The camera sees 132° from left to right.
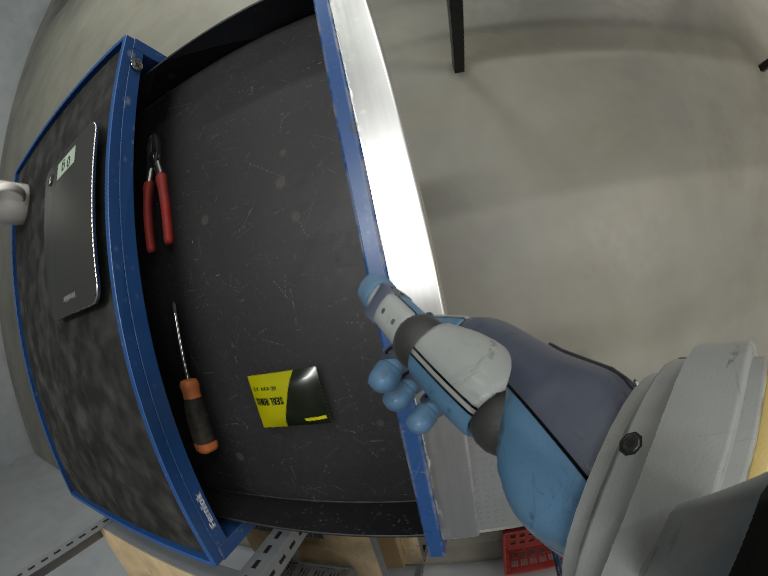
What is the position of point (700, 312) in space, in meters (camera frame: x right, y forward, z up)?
(1.281, 0.911, -0.099)

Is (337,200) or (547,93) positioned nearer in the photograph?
(337,200)

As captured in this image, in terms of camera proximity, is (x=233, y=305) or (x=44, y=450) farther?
(x=44, y=450)

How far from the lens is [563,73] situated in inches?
38.60

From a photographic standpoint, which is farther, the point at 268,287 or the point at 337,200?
the point at 268,287

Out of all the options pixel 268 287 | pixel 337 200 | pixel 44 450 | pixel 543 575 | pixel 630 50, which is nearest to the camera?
pixel 337 200

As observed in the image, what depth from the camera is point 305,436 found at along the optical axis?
346 millimetres

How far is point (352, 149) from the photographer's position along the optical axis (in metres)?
0.233

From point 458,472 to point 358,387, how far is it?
0.444 ft

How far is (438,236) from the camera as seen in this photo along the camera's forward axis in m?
1.136

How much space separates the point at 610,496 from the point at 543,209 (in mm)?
1182

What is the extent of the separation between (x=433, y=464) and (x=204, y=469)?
1.195 ft

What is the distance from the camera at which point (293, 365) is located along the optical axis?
34.2cm

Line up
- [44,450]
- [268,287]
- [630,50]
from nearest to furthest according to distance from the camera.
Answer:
[268,287] → [630,50] → [44,450]

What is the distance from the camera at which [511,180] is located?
1.067 metres

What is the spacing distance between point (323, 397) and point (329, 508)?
14.9 centimetres

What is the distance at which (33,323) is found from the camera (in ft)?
1.127

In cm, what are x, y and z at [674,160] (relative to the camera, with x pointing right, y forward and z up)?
(116.0, 90.0, 50.9)

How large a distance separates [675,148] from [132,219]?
164.7 cm

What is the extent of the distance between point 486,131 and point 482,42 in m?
0.420

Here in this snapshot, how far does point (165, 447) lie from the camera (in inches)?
10.53

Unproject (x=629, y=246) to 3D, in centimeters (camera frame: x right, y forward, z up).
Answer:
(89.7, 98.1, 15.2)

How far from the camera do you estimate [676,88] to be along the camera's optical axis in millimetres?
853
